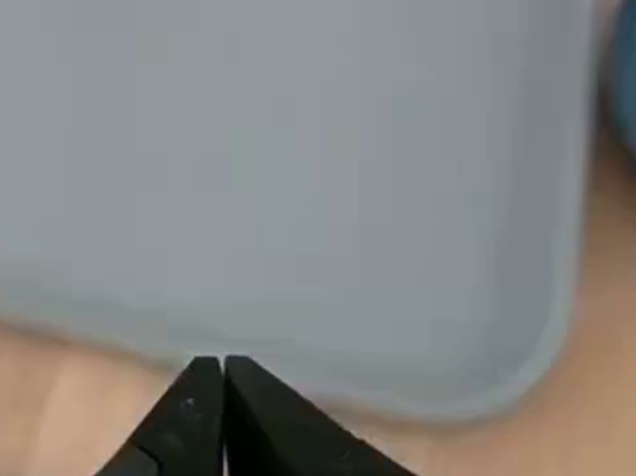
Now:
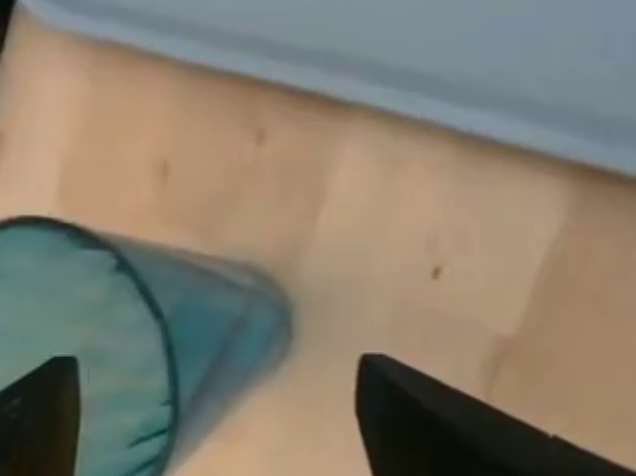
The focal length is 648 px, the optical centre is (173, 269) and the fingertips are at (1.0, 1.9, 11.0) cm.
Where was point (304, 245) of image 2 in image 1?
[28, 455]
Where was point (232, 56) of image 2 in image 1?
out of view
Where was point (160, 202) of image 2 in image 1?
out of view
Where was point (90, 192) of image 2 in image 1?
out of view
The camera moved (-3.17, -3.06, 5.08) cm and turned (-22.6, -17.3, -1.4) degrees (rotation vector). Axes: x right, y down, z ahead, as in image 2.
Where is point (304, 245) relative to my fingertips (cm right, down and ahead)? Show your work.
In image 1: (28, 455)
Lens distortion: small
Without the rotation = (28, 455) rotated by (22.6, 17.3, 1.4) degrees = (229, 190)
Parallax in x = 229 - 304 = -75 px
Pixels from centre = 229 - 173 = 56 px
Depth = (focal length × move right - pixels from centre × move ahead) / parallax = (648 × (-3.17) - 56 × 5.08) / (-75) = (-2054.16 - 284.48) / (-75) = -2338.64 / (-75) = 31.2 cm
Right of the camera = (x - centre x) × depth / focal length = (304 - 173) × 31.2 / 648 = 6.3 cm
Down from the camera = (y - centre y) × depth / focal length = (245 - 269) × 31.2 / 648 = -1.2 cm
Offset = (right, down, depth) - fingertips = (6.3, -1.2, 31.2) - (1.0, 1.9, 11.0) = (5.3, -3.1, 20.2) cm
Between the fingers? no
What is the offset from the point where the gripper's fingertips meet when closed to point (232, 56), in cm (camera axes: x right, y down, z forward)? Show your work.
In image 1: out of view, so can't triangulate
Depth ≈ 30.0 cm
Right of the camera = (x - centre x) × depth / focal length = (232 - 173) × 30.0 / 648 = 2.7 cm
Down from the camera = (y - centre y) × depth / focal length = (56 - 269) × 30.0 / 648 = -9.9 cm
Offset = (right, down, depth) - fingertips = (2.7, -9.9, 30.0) - (1.0, 1.9, 11.0) = (1.7, -11.8, 19.0) cm
Between the fingers? no
